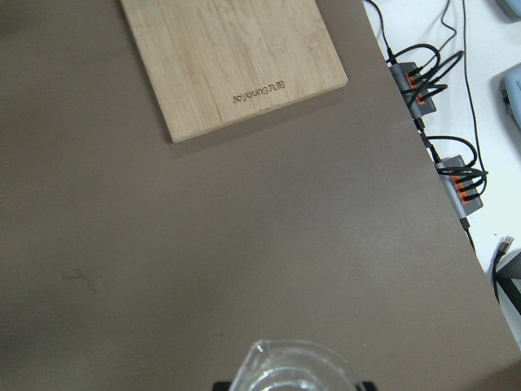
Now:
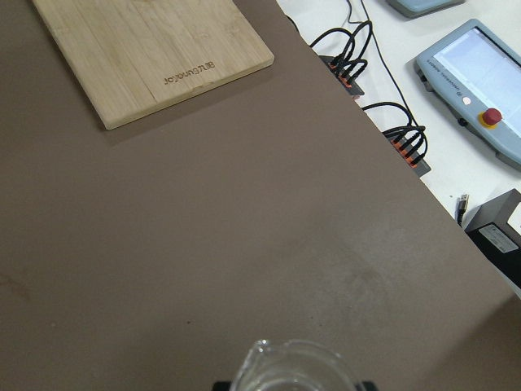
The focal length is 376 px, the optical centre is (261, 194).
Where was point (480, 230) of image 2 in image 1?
[513, 279]
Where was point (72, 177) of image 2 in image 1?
[139, 186]
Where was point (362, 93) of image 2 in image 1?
[434, 110]
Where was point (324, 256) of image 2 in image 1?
[352, 295]
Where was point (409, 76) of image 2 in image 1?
[491, 93]
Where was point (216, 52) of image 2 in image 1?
[289, 70]
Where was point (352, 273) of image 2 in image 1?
[374, 315]
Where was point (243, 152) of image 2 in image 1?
[297, 181]
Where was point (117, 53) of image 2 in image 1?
[192, 61]
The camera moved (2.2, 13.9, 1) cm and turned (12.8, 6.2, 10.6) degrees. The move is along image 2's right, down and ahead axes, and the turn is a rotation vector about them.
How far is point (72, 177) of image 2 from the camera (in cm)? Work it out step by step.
Match in image 1: (139, 186)
Lens distortion: small
Without the rotation = (139, 186) rotated by (-12.8, -6.2, -10.6) degrees = (97, 301)
Disparity in y = 301 - 177 = 124 px
Pixels from centre = 301 - 194 = 107 px
Depth = (focal length * move down - pixels from centre * move ahead) / disparity = (376 * 13.9 - 107 * 1) / 124 = (5226.4 - 107) / 124 = 5119.4 / 124 = 41.3 cm
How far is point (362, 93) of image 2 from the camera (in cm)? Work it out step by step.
Match in image 1: (434, 110)
Lens distortion: small
Without the rotation = (434, 110) rotated by (-12.8, -6.2, -10.6) degrees = (373, 172)
Disparity in y = 172 - 93 = 79 px
Pixels from centre = 172 - 194 = -22 px
Depth = (focal length * move down - pixels from centre * move ahead) / disparity = (376 * 13.9 - (-22) * 1) / 79 = (5226.4 - (-22)) / 79 = 5248.4 / 79 = 66.4 cm
